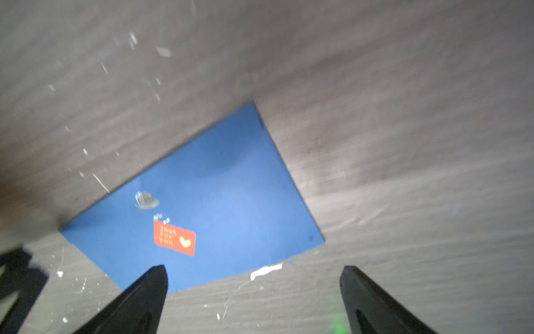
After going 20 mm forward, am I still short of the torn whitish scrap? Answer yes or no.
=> yes
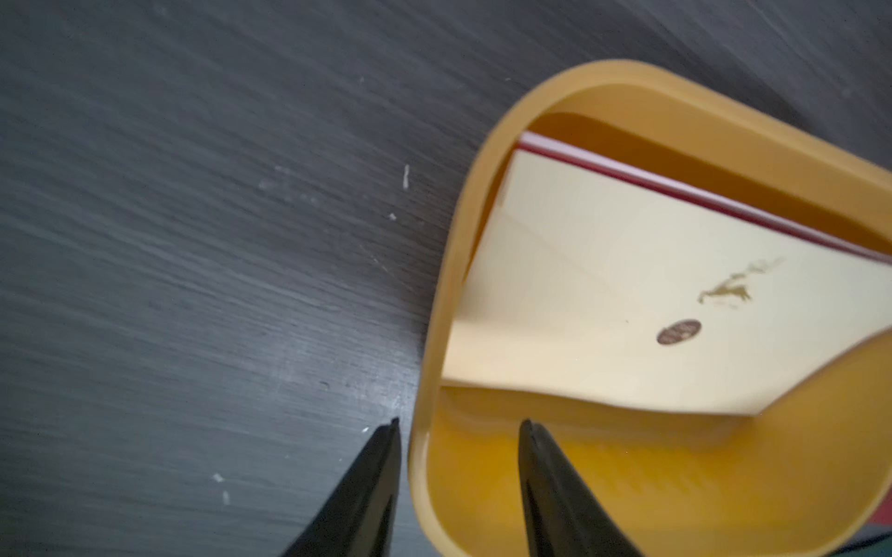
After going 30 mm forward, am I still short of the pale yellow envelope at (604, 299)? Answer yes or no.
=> yes
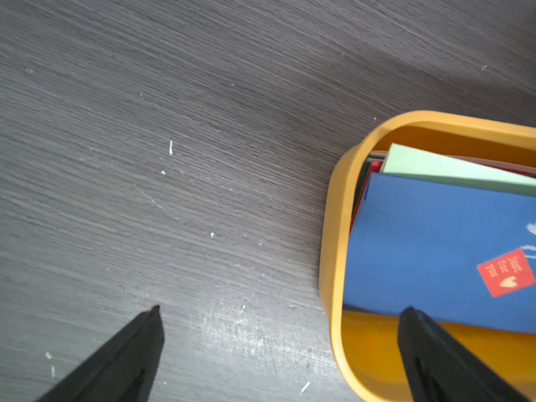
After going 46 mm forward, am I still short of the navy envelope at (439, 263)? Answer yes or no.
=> yes
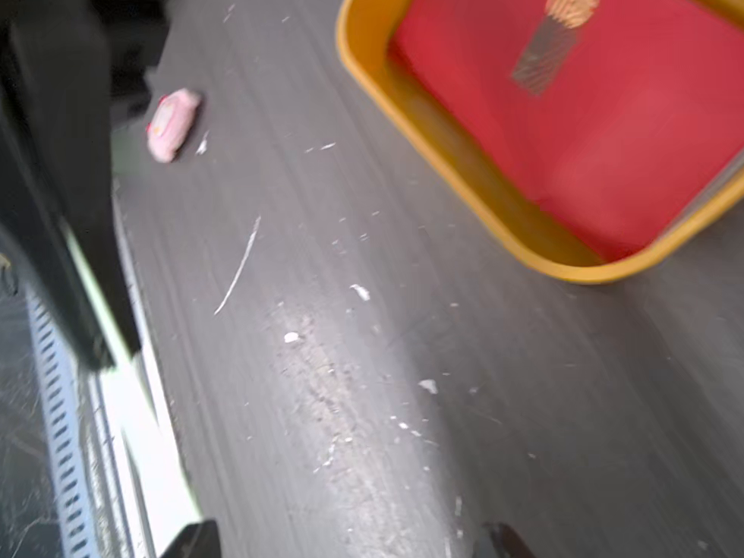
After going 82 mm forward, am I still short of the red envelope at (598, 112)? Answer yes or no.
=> yes
